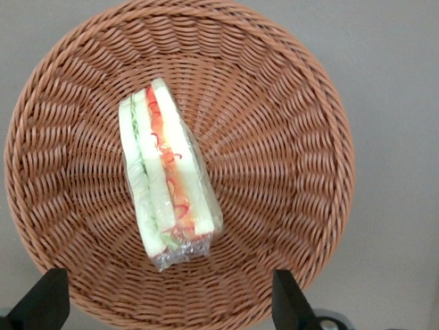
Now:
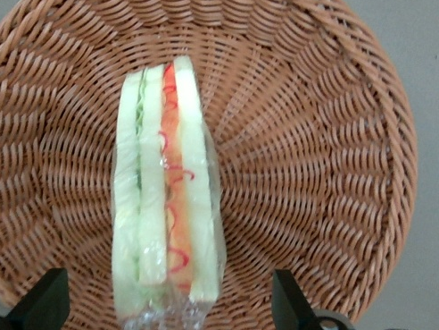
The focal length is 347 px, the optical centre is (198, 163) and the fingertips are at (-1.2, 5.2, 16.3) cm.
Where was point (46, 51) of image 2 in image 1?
[59, 99]
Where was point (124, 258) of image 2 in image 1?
[145, 219]
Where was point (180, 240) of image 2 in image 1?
[180, 198]
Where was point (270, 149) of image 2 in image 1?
[240, 132]
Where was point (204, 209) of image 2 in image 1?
[193, 174]
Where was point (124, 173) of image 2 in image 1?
[133, 166]
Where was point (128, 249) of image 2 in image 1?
[147, 212]
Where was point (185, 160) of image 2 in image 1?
[173, 147]
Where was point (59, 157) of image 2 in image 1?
[83, 178]
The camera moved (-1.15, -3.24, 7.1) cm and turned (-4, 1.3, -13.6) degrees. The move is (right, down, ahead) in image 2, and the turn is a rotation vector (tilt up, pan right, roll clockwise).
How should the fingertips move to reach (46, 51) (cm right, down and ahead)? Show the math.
Same point in image 1: (59, 99)
Lens distortion: small
Without the rotation = (59, 99) rotated by (4, -1.3, 13.6) degrees = (70, 40)
Disparity in x = 70 − 46 = 24 px
Pixels from centre = 70 − 198 = -128 px
Depth = (focal length × move right − pixels from centre × move ahead) / disparity = (347 × (-1.15) − (-128) × 7.1) / 24 = (-399.05 − (-908.8)) / 24 = 509.75 / 24 = 21.2 cm
Right of the camera = (x − centre x) × depth / focal length = (46 − 198) × 21.2 / 347 = -9.3 cm
Down from the camera = (y − centre y) × depth / focal length = (51 − 163) × 21.2 / 347 = -6.8 cm
Offset = (right, down, depth) − fingertips = (-9.3, -6.8, 21.2) − (-1.2, 5.2, 16.3) = (-8.1, -12.0, 4.9) cm
If I closed now, would that point be between the fingertips? no
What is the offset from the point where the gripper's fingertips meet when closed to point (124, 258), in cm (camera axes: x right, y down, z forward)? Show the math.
Same point in image 1: (145, 219)
Lens distortion: small
Without the rotation = (145, 219) rotated by (4, -1.3, 13.6) degrees = (129, 180)
Disparity in y = 180 − 258 = -78 px
Pixels from centre = 180 − 163 = 17 px
Depth = (focal length × move down − pixels from centre × move ahead) / disparity = (347 × (-3.24) − 17 × 7.1) / (-78) = (-1124.28 − 120.7) / (-78) = -1244.98 / (-78) = 16.0 cm
Right of the camera = (x − centre x) × depth / focal length = (124 − 198) × 16.0 / 347 = -3.4 cm
Down from the camera = (y − centre y) × depth / focal length = (258 − 163) × 16.0 / 347 = 4.4 cm
Offset = (right, down, depth) − fingertips = (-3.4, 4.4, 16.0) − (-1.2, 5.2, 16.3) = (-2.2, -0.8, -0.3) cm
If I closed now, would that point be between the fingertips? maybe
